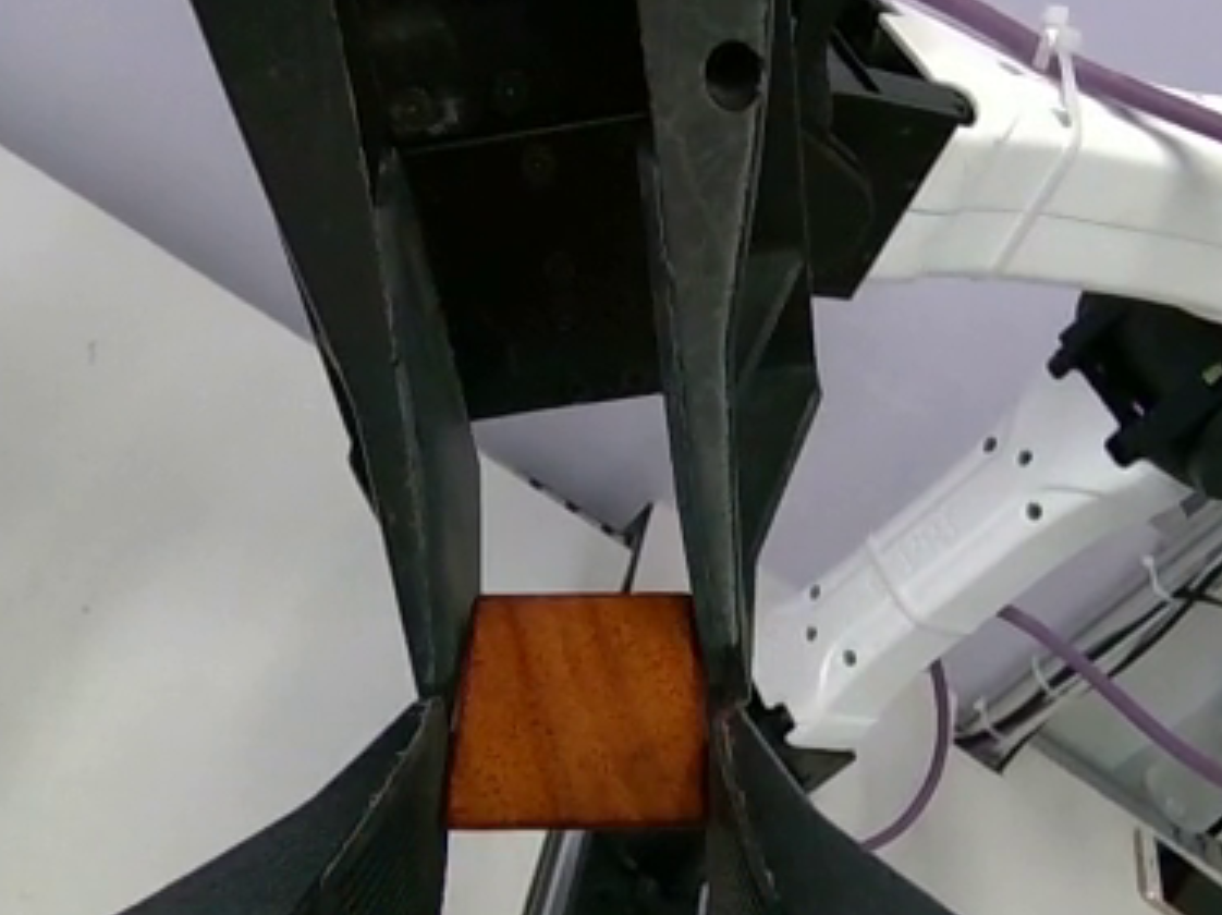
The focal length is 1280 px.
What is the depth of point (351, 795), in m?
0.113
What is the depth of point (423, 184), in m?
0.193
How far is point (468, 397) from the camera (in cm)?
22.1
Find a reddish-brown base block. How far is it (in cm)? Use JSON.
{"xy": [619, 648], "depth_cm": 15.8}
